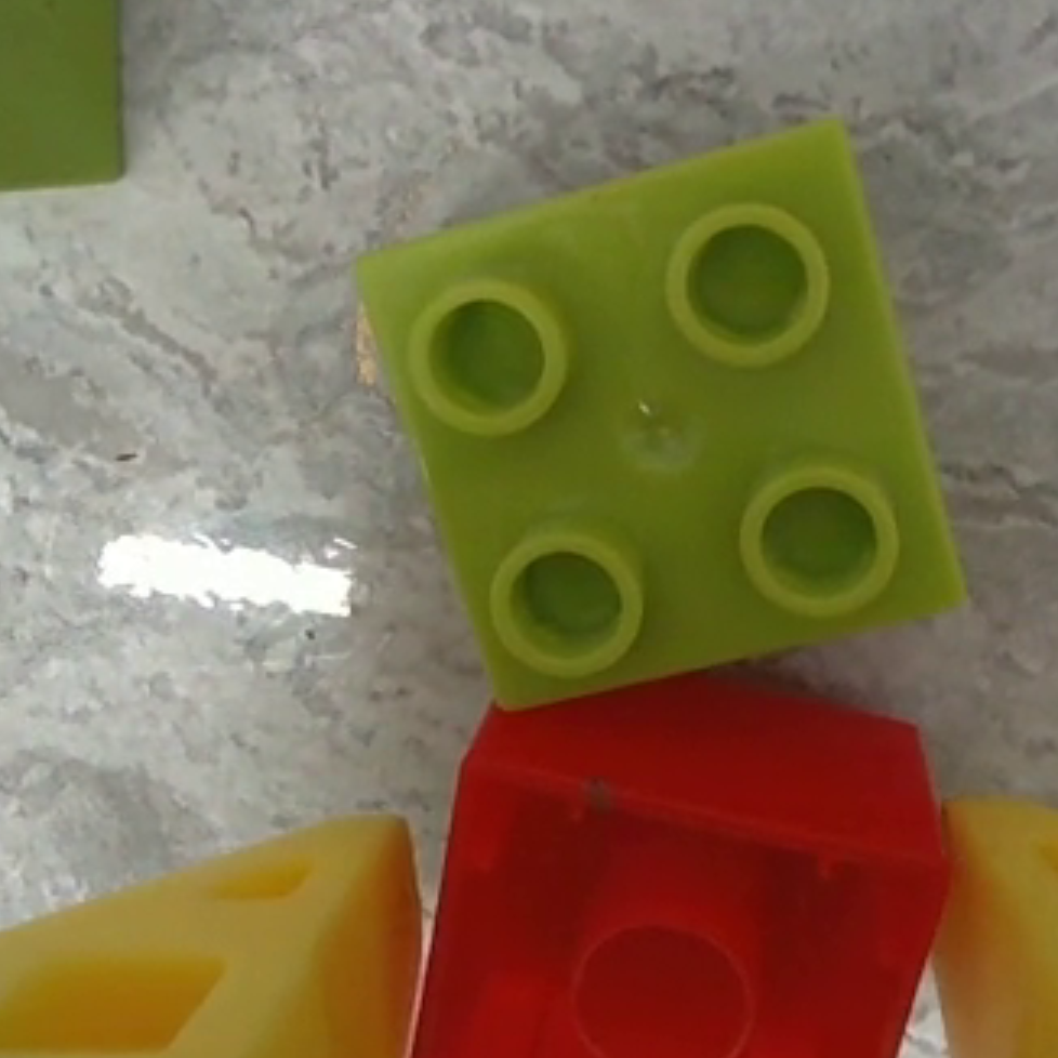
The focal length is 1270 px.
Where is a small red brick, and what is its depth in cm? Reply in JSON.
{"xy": [673, 842], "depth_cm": 8.1}
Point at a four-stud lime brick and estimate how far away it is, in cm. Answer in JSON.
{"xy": [657, 417], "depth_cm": 7.8}
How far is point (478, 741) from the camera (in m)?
0.082
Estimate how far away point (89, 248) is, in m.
0.100
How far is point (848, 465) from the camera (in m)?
0.077
